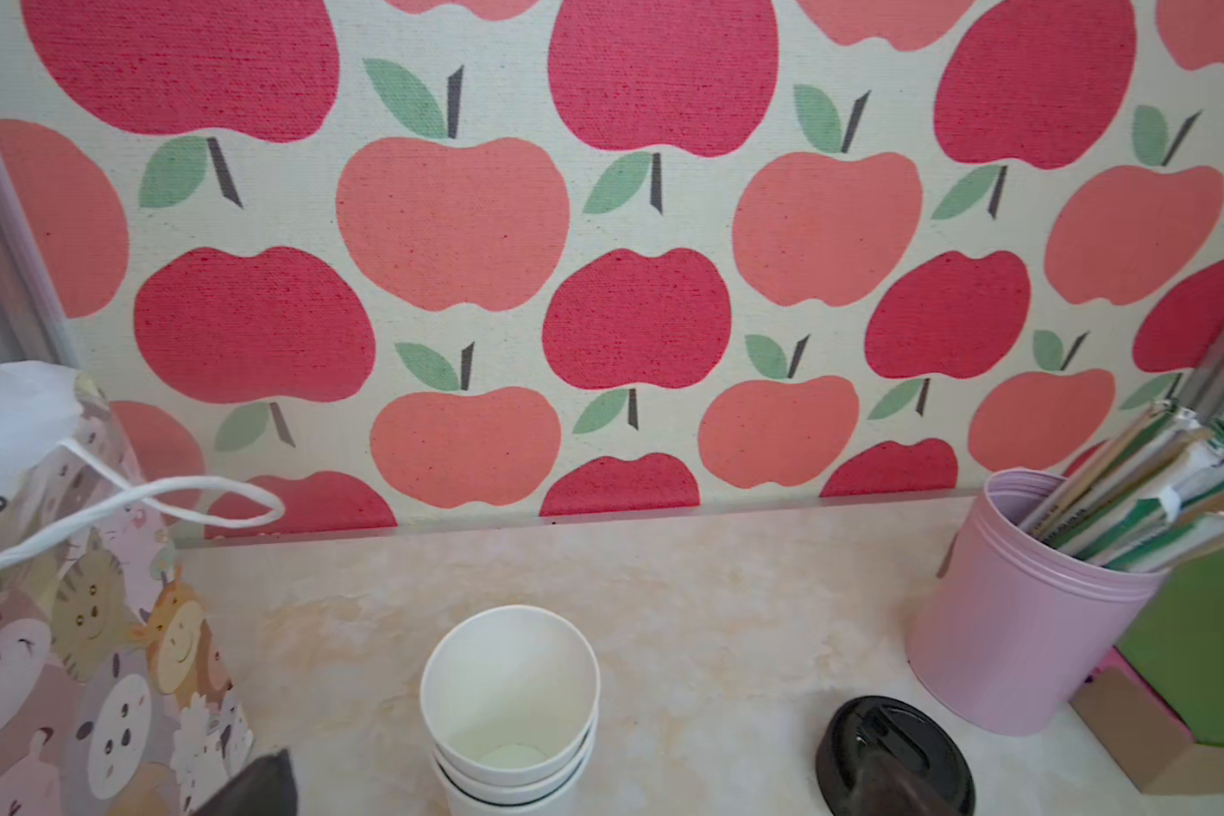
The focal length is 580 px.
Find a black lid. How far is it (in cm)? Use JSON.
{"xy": [875, 721], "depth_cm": 39.5}
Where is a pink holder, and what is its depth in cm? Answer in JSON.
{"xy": [1025, 616], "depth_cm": 38.7}
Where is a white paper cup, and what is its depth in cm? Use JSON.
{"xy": [513, 681], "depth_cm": 32.2}
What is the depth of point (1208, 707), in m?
0.41
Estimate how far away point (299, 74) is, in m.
0.40
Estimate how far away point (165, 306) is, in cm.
46.0
